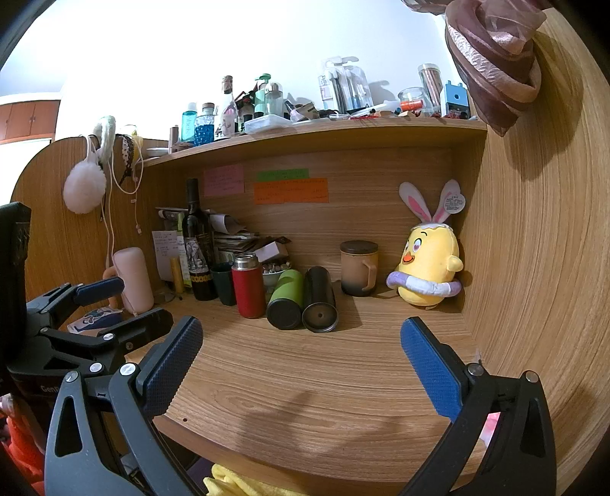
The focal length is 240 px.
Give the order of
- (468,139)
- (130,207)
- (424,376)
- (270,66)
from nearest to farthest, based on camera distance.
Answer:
(424,376) → (468,139) → (130,207) → (270,66)

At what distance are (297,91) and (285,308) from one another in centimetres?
55.8

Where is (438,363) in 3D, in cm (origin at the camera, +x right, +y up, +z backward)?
(5.2, -4.1, -7.1)

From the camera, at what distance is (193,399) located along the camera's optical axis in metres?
0.248

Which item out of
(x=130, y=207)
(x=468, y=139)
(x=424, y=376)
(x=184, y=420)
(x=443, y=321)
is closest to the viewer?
(x=424, y=376)

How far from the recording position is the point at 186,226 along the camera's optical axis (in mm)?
500

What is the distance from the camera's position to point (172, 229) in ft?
1.981

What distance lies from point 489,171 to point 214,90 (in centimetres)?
78.3

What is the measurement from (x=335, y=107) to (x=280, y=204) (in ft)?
0.958

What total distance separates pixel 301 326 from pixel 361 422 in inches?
9.33

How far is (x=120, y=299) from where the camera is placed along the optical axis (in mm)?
445

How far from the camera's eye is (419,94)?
1.127 feet

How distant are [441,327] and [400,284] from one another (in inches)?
4.81

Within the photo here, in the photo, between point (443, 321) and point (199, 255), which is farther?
point (199, 255)

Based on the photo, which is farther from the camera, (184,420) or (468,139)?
(468,139)

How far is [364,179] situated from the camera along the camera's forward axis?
21.31 inches

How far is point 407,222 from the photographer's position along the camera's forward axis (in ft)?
1.764

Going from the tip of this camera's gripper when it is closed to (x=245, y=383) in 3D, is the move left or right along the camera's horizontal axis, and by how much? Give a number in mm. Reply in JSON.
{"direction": "left", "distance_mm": 78}

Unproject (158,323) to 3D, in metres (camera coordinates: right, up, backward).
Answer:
(-0.090, -0.044, -0.125)

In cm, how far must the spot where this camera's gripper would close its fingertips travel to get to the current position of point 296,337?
29.2

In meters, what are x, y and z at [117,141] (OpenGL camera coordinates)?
(-0.458, 0.279, -0.403)

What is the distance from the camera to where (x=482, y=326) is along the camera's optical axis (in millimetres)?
294

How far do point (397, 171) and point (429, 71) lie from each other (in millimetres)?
270

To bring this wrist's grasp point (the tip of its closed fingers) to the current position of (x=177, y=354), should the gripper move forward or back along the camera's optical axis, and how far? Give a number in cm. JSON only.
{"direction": "back", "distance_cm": 4.7}

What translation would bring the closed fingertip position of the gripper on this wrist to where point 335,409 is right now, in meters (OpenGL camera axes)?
(0.041, -0.151, -0.109)

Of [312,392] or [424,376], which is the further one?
[312,392]

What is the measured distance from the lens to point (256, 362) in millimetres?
336
